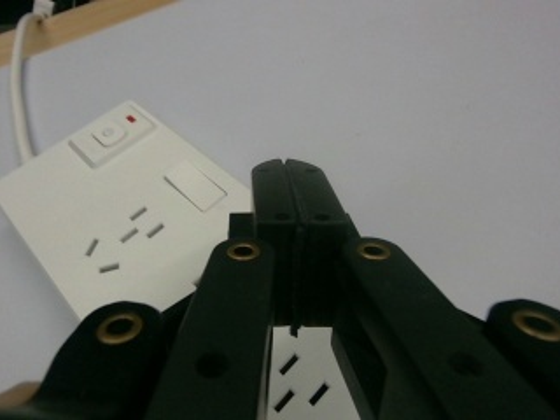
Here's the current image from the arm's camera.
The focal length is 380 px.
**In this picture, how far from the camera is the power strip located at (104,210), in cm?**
16.4 cm

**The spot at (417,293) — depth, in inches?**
2.7 in

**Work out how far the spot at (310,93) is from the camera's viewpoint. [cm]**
24.2 cm

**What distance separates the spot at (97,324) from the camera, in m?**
0.060 m

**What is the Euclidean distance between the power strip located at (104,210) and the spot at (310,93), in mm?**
145 mm

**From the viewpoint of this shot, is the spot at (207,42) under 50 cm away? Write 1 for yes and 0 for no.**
1

